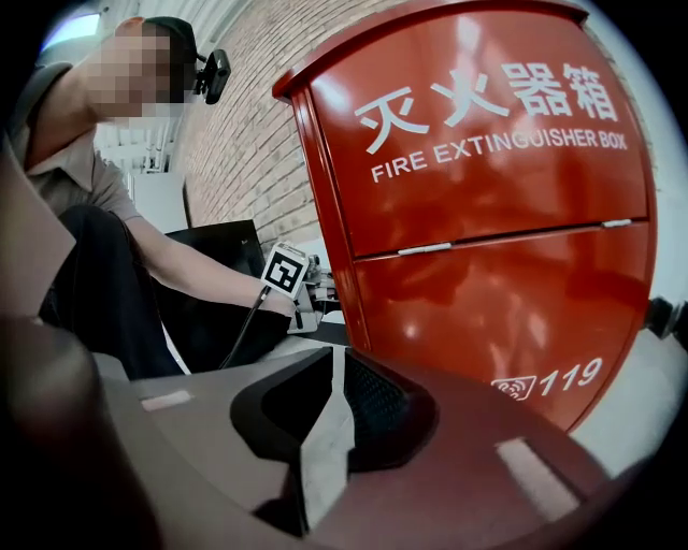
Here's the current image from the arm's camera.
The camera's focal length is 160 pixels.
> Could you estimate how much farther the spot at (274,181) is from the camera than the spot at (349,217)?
I'd say 15.3 in.
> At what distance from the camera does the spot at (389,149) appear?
Roughly 3.9 in from the viewpoint.
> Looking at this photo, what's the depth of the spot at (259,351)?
It's roughly 20.6 in from the lens.
